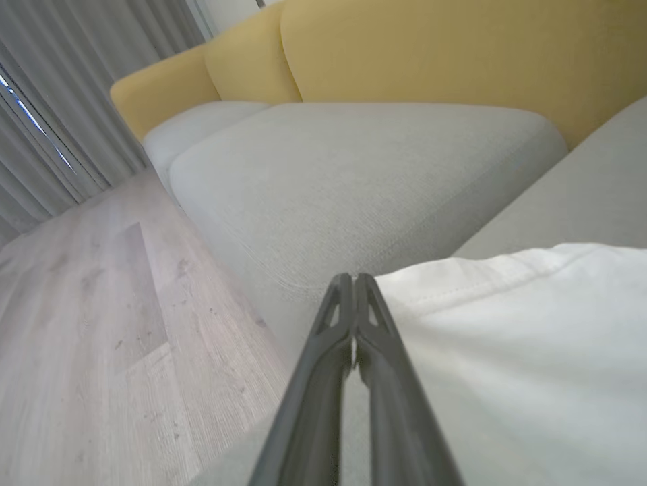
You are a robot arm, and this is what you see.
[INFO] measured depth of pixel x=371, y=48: 34.3 in
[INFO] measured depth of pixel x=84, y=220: 92.4 in
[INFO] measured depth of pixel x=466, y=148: 19.3 in
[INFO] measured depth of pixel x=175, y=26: 110.6 in
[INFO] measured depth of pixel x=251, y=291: 20.8 in
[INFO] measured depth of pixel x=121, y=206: 90.4 in
